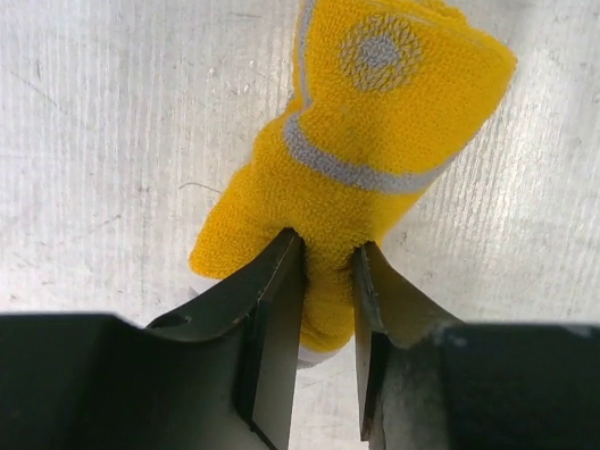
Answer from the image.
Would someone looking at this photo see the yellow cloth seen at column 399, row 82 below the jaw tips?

no

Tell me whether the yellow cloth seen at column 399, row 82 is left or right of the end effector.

right

